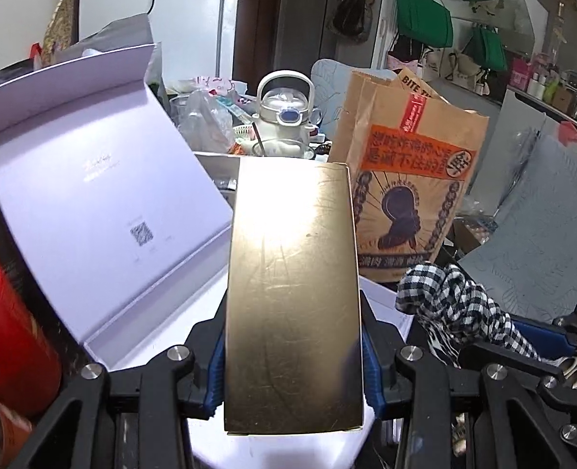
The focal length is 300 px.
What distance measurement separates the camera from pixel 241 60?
324.1 cm

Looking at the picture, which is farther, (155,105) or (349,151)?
(155,105)

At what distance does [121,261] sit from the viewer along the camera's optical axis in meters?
0.239

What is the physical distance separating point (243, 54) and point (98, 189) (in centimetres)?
370.9

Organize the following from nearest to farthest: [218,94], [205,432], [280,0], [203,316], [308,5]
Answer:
[205,432] → [203,316] → [218,94] → [308,5] → [280,0]

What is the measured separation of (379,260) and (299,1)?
137.60 inches

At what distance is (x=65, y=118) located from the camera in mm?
229

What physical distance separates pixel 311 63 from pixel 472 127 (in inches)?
122.02

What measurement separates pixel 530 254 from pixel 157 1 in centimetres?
129.4

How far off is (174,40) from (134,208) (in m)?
0.739

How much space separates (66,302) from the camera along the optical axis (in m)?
0.194

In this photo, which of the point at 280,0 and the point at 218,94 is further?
the point at 280,0

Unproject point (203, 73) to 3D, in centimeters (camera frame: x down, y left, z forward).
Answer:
(-50.7, 27.3, 81.9)

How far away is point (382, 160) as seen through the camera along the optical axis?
0.859ft

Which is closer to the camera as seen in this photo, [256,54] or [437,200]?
[437,200]

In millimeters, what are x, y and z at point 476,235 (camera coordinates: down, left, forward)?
(18, -991, 1343)

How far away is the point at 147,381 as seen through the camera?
6.5cm

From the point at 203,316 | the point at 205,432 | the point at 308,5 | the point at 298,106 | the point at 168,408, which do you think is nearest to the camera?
the point at 168,408

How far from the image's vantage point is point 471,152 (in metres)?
0.262

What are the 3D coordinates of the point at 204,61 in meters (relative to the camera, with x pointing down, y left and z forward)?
(-0.540, 0.268, 0.794)

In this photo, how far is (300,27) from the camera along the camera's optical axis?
2761mm

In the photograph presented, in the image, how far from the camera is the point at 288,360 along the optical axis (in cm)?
8.5

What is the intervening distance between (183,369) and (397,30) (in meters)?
2.047
